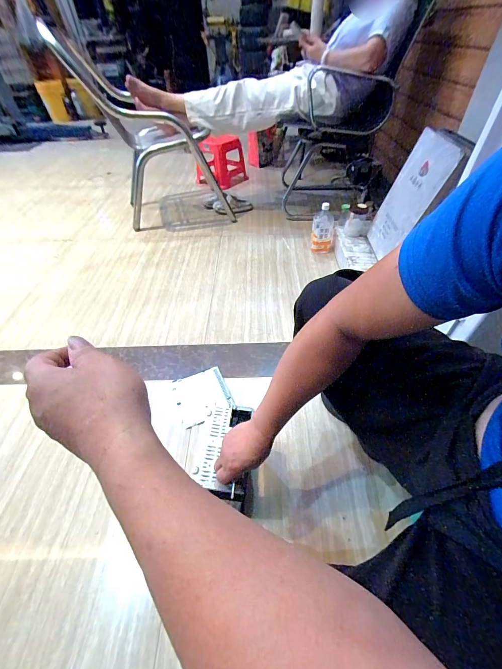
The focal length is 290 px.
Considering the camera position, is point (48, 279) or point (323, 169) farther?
point (323, 169)

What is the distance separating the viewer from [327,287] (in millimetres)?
515

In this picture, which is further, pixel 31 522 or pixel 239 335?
pixel 239 335

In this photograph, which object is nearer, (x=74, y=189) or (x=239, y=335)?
(x=239, y=335)

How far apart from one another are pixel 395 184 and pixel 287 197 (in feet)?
2.851

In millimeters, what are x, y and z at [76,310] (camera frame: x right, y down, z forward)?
(-730, -97, 1247)

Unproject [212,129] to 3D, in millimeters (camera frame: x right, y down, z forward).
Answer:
(-191, -1036, 1534)

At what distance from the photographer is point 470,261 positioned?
8.96 inches

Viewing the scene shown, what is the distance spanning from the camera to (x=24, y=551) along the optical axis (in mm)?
645

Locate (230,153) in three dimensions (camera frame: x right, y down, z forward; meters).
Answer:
(-0.138, -1.274, 2.124)

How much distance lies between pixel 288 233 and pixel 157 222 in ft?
2.821

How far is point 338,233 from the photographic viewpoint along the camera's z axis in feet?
4.540

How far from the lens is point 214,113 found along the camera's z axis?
147.6 cm

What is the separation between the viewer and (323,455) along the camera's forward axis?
2.401 ft

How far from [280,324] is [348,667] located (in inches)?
39.50

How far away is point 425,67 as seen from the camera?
4.551 ft

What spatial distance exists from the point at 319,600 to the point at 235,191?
2.376 meters

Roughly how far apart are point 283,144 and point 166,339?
7.316 feet

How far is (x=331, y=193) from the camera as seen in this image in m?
2.055

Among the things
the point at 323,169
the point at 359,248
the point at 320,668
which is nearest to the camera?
the point at 320,668

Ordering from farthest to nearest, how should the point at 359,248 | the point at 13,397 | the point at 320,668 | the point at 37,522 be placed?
1. the point at 359,248
2. the point at 13,397
3. the point at 37,522
4. the point at 320,668

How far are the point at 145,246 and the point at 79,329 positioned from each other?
67.0cm

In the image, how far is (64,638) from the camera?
537 millimetres
